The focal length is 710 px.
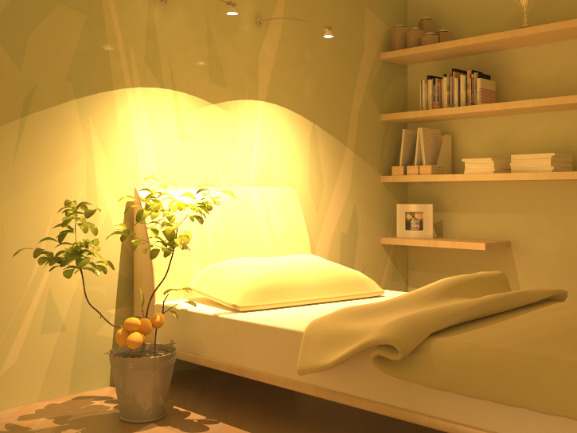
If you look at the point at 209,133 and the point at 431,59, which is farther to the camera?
the point at 431,59

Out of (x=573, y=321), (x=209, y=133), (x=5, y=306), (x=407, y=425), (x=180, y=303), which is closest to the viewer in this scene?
(x=573, y=321)

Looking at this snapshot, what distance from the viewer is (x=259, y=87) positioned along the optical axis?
380cm

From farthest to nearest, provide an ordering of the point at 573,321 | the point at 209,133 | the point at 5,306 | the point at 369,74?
the point at 369,74 → the point at 209,133 → the point at 5,306 → the point at 573,321

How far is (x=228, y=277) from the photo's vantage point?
10.00 ft

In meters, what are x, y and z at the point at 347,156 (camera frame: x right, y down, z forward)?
(0.36, -0.37, 4.33)

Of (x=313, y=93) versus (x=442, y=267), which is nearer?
(x=313, y=93)

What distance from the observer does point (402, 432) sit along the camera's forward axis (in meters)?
2.58

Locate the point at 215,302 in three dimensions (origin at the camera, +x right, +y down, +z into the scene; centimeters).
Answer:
(-32, 37, 312)

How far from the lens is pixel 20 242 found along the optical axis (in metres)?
2.89

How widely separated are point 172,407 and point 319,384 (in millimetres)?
773

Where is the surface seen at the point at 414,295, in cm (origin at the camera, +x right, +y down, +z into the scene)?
(48, 30, 272)

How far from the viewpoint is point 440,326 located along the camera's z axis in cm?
217

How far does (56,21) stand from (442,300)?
1974 millimetres

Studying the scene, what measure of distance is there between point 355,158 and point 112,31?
1.79m

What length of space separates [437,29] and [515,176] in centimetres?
124

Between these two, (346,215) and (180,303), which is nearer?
(180,303)

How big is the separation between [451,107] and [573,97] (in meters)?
0.79

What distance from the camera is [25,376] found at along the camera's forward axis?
293 cm

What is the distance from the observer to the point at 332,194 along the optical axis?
13.9 ft

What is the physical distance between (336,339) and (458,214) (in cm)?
243

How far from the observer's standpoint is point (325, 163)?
419cm

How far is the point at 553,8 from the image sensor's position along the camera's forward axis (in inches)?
158
